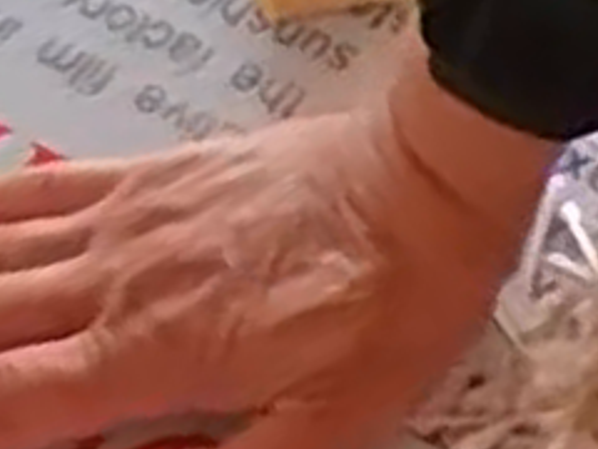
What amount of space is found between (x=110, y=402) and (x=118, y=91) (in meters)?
0.11

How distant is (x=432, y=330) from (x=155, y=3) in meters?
0.14

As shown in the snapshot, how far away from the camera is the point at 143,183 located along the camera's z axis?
0.44 m

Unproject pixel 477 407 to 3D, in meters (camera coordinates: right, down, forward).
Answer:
(0.040, 0.041, 0.427)

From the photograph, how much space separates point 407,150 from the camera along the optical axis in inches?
16.09

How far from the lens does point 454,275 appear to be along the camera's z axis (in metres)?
0.40

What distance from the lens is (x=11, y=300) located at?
418mm

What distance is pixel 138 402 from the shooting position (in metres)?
0.40

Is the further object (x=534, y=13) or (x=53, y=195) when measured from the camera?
(x=53, y=195)

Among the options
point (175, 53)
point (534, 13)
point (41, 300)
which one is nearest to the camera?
point (534, 13)

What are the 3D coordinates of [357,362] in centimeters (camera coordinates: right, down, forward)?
(1.2, 2.9, 40.0)

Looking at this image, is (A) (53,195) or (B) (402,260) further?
(A) (53,195)

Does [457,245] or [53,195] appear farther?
[53,195]

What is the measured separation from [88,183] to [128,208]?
18mm

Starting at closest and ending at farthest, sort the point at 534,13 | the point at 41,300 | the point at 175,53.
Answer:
the point at 534,13 < the point at 41,300 < the point at 175,53

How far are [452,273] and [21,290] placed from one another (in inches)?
3.75

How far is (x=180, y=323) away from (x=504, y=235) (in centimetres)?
7.1

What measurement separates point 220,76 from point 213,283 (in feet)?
0.30

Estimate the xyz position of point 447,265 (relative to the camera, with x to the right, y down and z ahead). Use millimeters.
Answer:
(31, 9, 402)

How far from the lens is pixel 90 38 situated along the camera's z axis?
0.49m

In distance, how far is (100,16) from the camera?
19.53 inches

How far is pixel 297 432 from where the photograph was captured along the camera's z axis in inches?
15.75

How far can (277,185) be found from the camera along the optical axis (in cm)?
42.0
